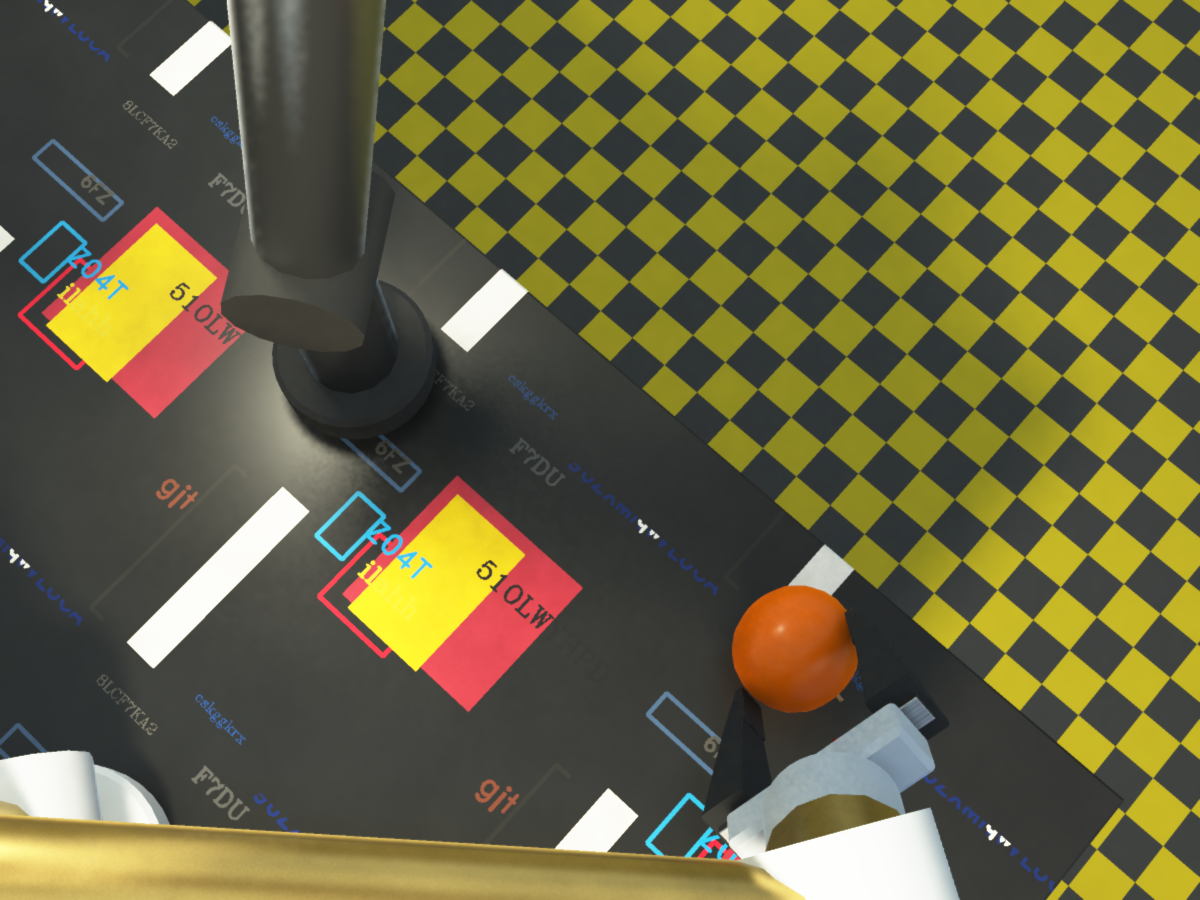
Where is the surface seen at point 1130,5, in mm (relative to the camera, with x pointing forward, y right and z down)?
(2062, 720, -603)

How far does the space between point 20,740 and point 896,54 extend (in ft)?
4.902

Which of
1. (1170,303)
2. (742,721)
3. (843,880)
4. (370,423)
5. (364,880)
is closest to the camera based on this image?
(364,880)

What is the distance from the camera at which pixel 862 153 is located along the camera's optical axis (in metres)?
1.997

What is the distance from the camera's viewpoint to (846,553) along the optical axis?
1843 millimetres

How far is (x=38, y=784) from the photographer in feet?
2.747

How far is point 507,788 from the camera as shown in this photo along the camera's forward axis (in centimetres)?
97.3

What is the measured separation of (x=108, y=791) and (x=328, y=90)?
0.513 meters

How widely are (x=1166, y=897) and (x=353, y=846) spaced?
1.418 metres

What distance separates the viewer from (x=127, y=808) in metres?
0.935

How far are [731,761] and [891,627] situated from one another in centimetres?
21.1

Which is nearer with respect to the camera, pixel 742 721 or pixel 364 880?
pixel 364 880

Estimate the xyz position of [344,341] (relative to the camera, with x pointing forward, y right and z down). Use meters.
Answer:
(0.871, -0.146, -0.062)

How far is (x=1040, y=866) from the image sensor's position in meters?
0.960

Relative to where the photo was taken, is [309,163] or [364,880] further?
[309,163]

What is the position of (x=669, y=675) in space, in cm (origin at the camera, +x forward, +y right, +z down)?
(99.4, 4.5, 14.7)

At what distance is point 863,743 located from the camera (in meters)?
0.755

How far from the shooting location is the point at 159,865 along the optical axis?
53.6 cm

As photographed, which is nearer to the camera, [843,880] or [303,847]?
[303,847]

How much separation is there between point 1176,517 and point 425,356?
1182 mm

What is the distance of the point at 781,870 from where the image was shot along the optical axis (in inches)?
24.63

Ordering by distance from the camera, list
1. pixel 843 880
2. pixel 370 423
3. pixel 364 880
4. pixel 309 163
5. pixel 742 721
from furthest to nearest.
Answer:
pixel 370 423 → pixel 742 721 → pixel 309 163 → pixel 843 880 → pixel 364 880

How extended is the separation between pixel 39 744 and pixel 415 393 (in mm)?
331
